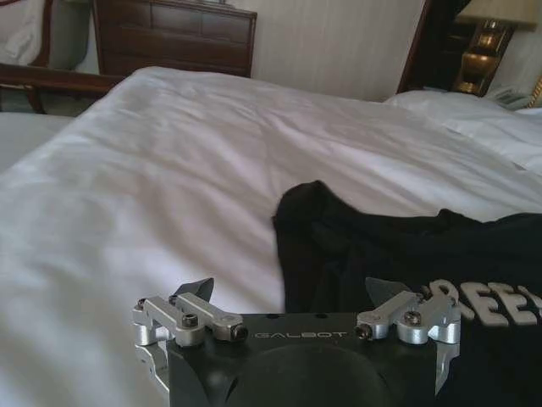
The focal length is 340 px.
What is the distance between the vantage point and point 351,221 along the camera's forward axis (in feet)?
1.26

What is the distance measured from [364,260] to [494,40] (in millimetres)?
2344

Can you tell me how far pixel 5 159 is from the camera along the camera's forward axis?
0.84 metres

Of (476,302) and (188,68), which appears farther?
(188,68)

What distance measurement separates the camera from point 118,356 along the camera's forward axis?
245 millimetres

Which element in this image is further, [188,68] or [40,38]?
[188,68]

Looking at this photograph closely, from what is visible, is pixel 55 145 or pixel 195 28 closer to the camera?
pixel 55 145

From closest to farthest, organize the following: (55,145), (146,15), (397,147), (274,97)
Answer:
(55,145), (397,147), (274,97), (146,15)

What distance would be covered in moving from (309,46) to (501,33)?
155.0cm

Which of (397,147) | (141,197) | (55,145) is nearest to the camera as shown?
(141,197)

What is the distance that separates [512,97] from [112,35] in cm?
263.1

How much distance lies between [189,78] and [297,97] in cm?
37.2

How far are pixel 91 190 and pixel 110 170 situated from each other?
70 mm

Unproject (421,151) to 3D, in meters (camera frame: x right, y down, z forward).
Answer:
(0.351, -0.134, 0.786)

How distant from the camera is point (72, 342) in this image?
0.25m

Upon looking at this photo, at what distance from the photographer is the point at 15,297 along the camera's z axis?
27.3 cm

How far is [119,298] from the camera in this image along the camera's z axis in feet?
0.96

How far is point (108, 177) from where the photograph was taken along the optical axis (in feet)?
1.55

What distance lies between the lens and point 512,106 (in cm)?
178.6

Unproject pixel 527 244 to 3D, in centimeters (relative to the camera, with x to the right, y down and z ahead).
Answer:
(33.5, 4.8, 43.6)

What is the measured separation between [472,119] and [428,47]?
2476 millimetres

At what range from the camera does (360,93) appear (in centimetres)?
334.4

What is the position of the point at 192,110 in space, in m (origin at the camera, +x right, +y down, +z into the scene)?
(-0.197, -0.240, 0.820)
